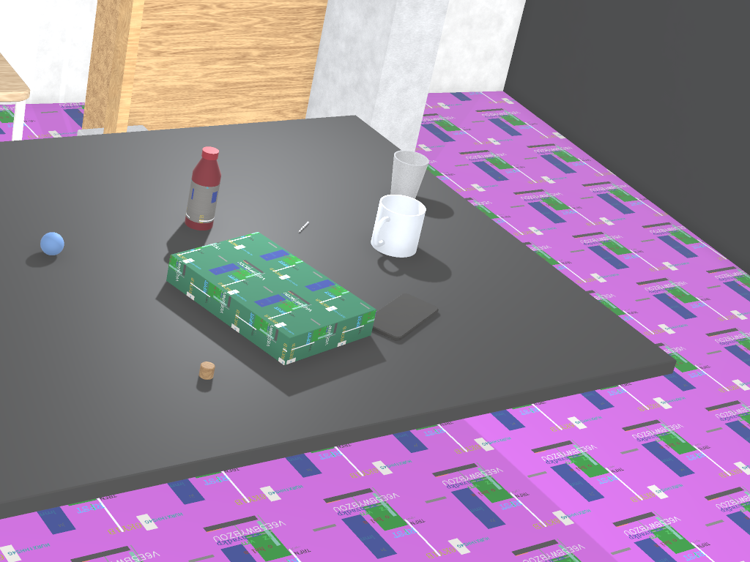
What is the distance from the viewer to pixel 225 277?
2.688m

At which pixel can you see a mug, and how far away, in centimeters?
(398, 225), 296.8 centimeters

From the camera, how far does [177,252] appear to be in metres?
2.846

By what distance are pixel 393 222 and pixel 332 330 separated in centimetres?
40.1

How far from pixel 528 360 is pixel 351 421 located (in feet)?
1.371

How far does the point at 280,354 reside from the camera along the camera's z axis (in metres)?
2.580

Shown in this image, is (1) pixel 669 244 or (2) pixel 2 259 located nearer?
(2) pixel 2 259

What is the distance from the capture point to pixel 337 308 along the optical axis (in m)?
2.672

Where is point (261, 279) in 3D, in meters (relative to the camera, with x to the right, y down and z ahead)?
(-0.192, -0.002, 2.706)

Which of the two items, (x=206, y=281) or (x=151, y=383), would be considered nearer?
(x=151, y=383)

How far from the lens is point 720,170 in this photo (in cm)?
556.1

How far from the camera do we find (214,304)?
266.9 centimetres

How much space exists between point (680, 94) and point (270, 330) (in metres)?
3.442

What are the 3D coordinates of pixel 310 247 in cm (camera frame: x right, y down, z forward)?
(-12.0, -6.2, 296.3)

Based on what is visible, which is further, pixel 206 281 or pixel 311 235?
pixel 311 235

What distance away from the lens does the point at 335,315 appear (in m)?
2.648

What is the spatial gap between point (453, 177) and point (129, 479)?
359.1cm

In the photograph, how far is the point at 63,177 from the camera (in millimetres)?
3017

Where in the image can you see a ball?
[52,244]
